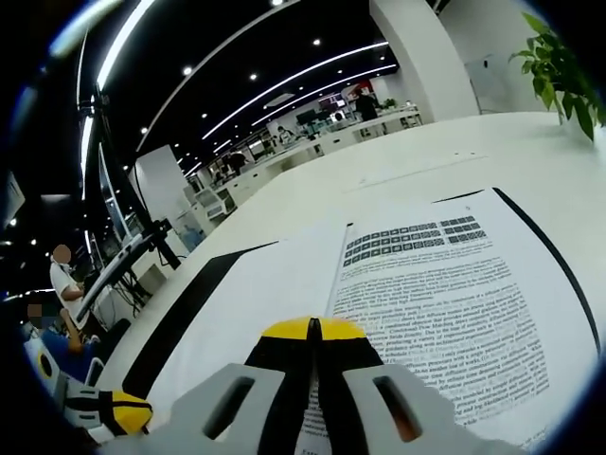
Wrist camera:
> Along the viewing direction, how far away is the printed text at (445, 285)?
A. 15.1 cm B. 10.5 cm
B.
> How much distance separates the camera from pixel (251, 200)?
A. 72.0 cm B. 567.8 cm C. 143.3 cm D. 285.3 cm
A.
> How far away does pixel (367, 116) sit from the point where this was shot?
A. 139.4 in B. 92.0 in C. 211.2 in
A.
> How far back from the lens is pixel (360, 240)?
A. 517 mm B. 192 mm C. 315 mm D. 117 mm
B.
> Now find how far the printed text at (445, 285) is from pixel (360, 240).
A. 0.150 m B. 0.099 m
B.
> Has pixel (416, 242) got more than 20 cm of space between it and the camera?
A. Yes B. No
B.
